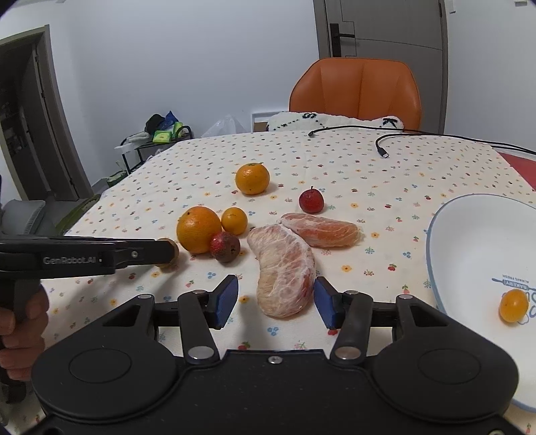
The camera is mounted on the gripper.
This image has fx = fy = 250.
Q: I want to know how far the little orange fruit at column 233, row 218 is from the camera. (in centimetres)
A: The little orange fruit at column 233, row 218 sits about 22.4 cm away.
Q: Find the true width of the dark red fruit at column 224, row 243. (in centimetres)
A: Something like 2.5 cm.
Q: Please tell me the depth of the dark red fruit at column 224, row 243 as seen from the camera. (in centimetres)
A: Depth: 19.6 cm.
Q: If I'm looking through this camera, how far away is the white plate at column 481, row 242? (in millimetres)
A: Roughly 167 mm.
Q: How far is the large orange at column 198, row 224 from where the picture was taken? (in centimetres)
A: Roughly 20.4 cm from the viewpoint.
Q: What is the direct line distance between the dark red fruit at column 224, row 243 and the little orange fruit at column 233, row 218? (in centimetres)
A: 3.5 cm
